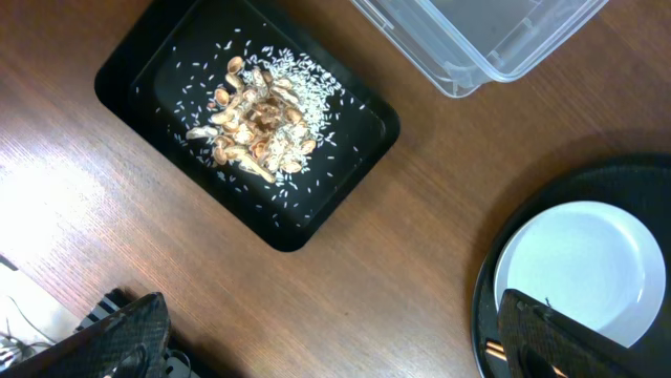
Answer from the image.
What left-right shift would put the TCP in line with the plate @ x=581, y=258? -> 11.0 inches to the right
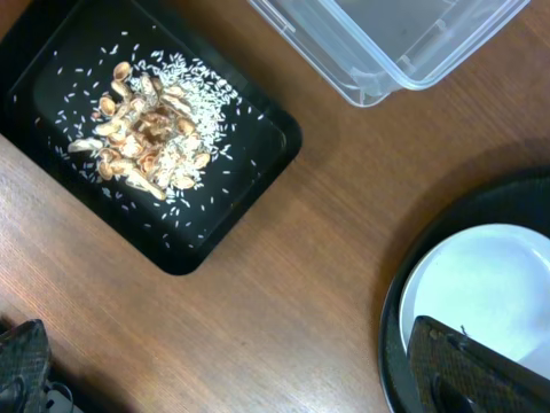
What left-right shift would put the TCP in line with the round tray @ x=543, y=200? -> 12.5 inches to the right
